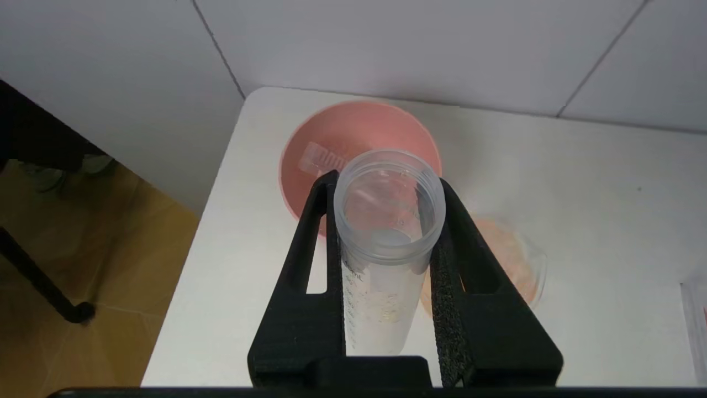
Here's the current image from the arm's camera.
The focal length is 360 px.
how far away is the spot at pixel (515, 40) from the camera in this shot
=> roughly 0.332m
how far away is the spot at pixel (137, 77) from the camera in this shot
=> roughly 0.484m
Estimate the distance between the camera and the spot at pixel (26, 211).
=> roughly 1.323m
The spot at pixel (135, 27): less than 0.6m from camera? (Y/N)
=> Y
Need depth of the spot at pixel (125, 209) from the camera.
=> roughly 1.283m
What distance separates the spot at pixel (381, 33) from the camera?
=> roughly 0.351m
The spot at pixel (497, 30) — depth?
=> roughly 0.326m
